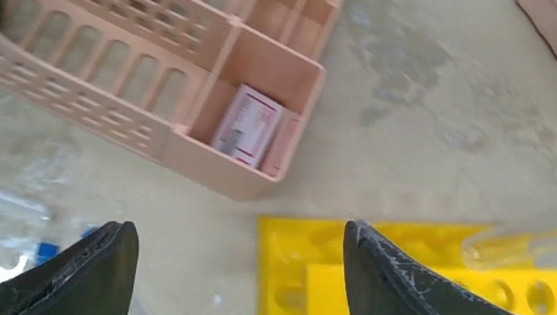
* **the surface at [135, 180] z distance from camera (millimeters):** 376
* **the surface at [545, 206] depth beyond the surface at [235, 164] (millimeters):** 163
* **lens-to-surface at [14, 293] distance (millimeters):** 90
